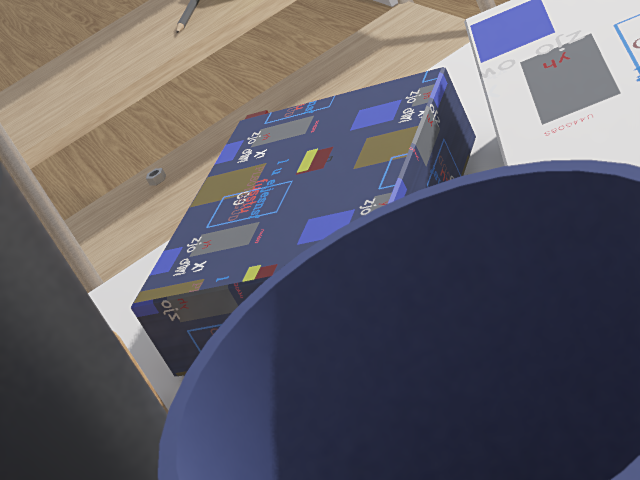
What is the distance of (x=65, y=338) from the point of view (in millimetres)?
206

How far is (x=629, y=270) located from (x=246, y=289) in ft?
0.436

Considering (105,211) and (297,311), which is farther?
(105,211)

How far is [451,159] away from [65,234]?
950 millimetres

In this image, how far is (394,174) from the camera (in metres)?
0.338

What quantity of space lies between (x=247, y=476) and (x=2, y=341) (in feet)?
0.153

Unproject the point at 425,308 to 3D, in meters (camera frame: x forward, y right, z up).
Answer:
(0.231, 0.019, -0.012)

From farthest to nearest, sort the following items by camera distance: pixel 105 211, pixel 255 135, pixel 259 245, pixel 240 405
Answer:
pixel 105 211
pixel 255 135
pixel 259 245
pixel 240 405

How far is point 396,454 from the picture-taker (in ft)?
0.790

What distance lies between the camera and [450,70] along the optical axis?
43.7cm

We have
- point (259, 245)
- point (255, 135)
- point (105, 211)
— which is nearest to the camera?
point (259, 245)

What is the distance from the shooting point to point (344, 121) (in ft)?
1.236

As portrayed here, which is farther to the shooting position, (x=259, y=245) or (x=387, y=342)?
(x=259, y=245)

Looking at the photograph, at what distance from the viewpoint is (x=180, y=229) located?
0.366 meters

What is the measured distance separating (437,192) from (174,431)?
60mm

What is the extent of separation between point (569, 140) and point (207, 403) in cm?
12.3

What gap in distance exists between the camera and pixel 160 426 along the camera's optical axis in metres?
0.229

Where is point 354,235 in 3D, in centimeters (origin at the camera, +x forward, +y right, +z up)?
(22.2, 0.6, 0.1)

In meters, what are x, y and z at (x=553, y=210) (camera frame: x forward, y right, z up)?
(0.215, 0.038, 0.005)

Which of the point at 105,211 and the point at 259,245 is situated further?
the point at 105,211

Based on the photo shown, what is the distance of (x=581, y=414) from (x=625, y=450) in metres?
0.012

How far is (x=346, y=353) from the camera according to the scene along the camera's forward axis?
22.9cm

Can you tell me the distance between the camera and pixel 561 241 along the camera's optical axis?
8.61 inches
